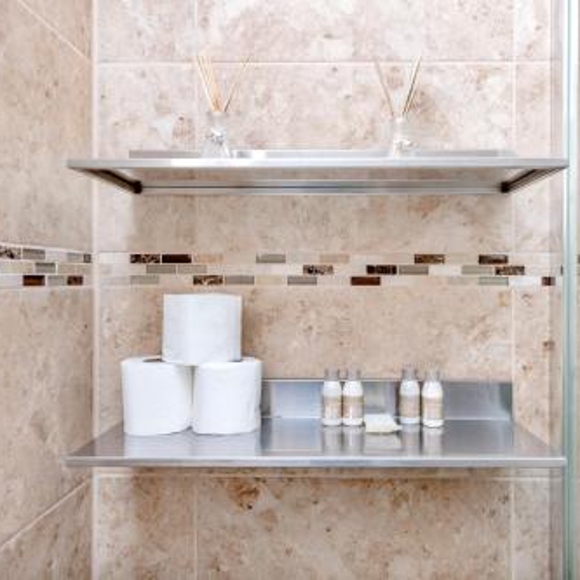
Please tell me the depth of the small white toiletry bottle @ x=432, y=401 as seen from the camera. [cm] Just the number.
93.6
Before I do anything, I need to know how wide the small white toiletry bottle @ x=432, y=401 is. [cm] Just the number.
2.8
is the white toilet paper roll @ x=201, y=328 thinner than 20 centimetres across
yes
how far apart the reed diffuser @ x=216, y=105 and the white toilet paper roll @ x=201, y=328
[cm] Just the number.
31.7
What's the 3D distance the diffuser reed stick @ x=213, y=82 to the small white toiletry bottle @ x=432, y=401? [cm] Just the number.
56.2
